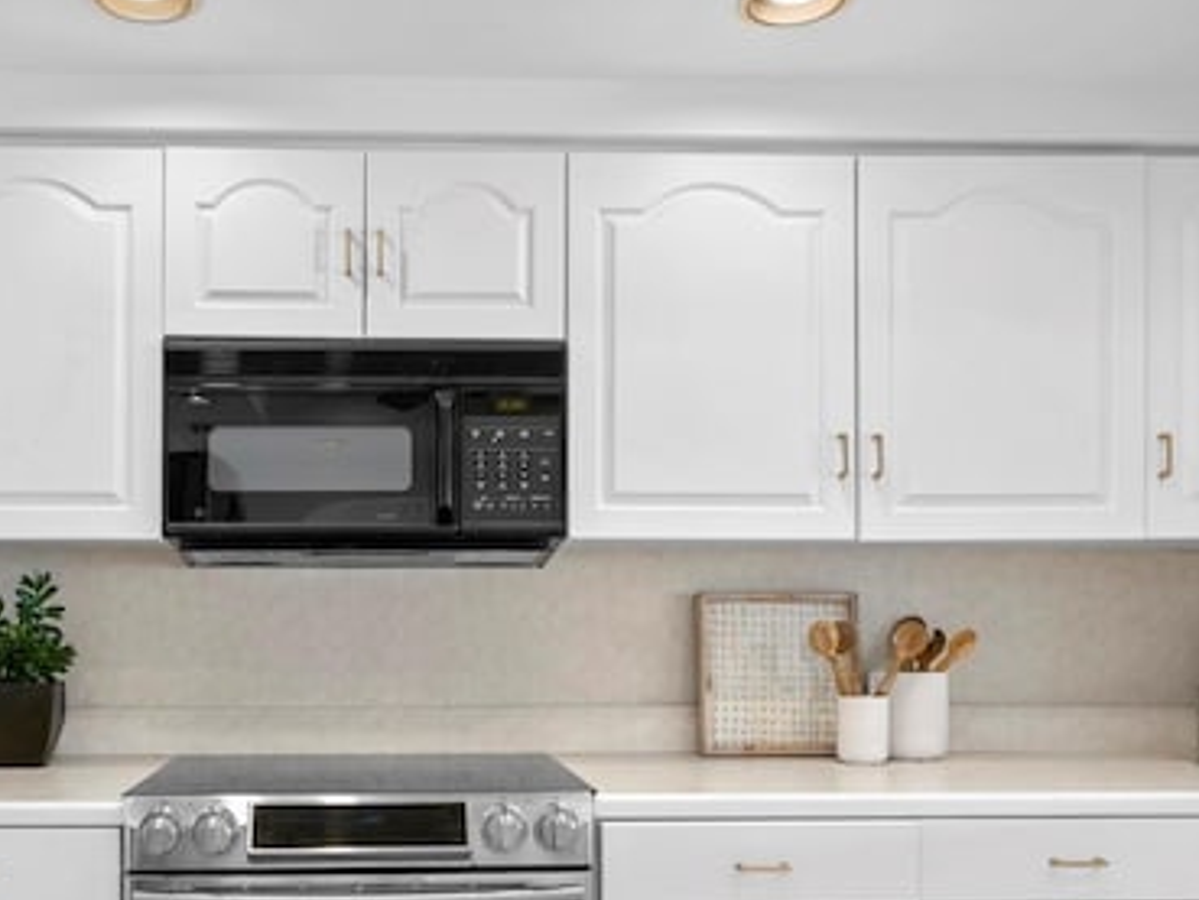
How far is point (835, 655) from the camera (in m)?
2.650
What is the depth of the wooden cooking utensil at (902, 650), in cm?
267.0
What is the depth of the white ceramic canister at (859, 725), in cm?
257.0
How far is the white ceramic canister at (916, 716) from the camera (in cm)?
263.3
